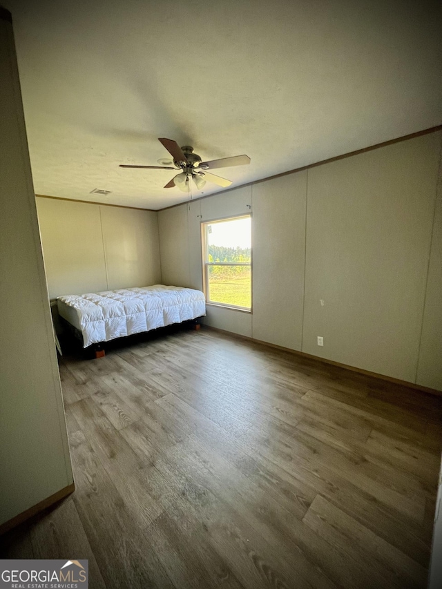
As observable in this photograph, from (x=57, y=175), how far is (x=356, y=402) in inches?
178

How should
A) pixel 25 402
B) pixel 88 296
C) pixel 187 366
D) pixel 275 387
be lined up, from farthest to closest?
1. pixel 88 296
2. pixel 187 366
3. pixel 275 387
4. pixel 25 402

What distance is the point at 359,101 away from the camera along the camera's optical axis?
1662 mm

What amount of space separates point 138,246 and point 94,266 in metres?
1.08

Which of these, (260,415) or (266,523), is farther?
(260,415)

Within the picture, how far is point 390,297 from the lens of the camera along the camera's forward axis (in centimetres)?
242

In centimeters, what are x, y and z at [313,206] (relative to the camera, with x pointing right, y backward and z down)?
(120, -288, -113)

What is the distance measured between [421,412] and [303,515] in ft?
5.25

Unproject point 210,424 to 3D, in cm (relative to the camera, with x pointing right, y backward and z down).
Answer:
(-9, -192, 112)

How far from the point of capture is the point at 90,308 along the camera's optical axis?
3148 mm

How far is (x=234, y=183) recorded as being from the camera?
3518 mm

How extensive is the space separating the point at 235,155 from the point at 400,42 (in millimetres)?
1528

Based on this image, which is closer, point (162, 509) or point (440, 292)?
point (162, 509)

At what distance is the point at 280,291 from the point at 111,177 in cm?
294

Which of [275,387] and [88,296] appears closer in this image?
[275,387]

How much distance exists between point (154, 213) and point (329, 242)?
423 cm

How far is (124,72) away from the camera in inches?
54.1

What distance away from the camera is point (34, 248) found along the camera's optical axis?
116 cm

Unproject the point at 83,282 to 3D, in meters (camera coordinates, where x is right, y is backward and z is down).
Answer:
(-2.77, -4.51, -0.24)

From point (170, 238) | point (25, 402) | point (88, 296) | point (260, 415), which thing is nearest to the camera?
point (25, 402)

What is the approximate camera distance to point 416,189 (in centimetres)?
219

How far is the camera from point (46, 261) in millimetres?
4070

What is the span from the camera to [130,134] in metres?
2.05
